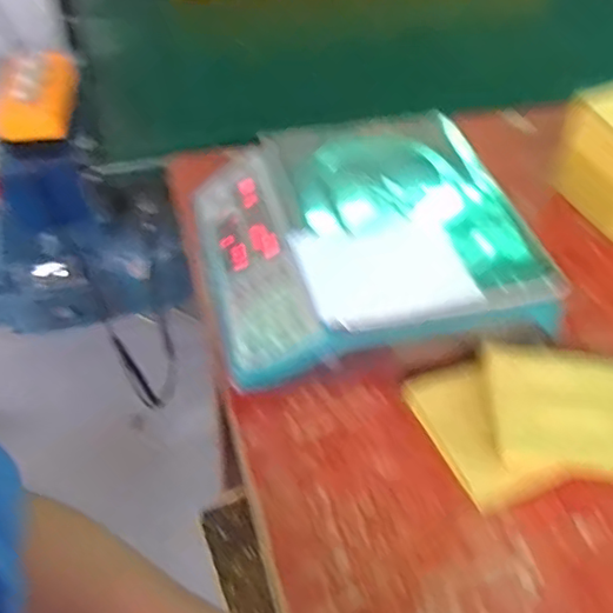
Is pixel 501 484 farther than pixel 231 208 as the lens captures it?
No

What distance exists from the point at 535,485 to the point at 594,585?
0.292 feet

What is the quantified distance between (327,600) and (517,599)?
5.90 inches

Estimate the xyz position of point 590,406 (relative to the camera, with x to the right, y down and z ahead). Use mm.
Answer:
(263, 93, 628)

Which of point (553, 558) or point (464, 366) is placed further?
point (464, 366)

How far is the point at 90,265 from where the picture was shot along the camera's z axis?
4.716 ft

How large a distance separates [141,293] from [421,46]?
801 mm

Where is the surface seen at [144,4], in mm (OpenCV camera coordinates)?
(-282, -526, 1169)

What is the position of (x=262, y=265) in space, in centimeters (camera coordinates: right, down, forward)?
(-4.5, -4.2, 69.3)

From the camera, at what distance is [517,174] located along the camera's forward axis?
866mm

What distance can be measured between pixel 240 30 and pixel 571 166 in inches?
26.41

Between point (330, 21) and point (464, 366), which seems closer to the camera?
point (464, 366)

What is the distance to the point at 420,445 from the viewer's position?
0.62 m

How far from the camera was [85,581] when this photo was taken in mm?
378

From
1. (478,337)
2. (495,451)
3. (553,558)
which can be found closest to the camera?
(553,558)

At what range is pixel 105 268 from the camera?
145.0 cm

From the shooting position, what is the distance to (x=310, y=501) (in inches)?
22.89

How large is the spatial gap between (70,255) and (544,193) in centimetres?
98.0

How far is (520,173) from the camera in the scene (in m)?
0.88

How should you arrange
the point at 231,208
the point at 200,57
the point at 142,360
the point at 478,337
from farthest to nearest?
1. the point at 142,360
2. the point at 200,57
3. the point at 231,208
4. the point at 478,337

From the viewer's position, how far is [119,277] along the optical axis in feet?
4.83

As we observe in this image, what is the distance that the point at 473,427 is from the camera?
62.7 cm

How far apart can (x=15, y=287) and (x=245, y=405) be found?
1006 millimetres
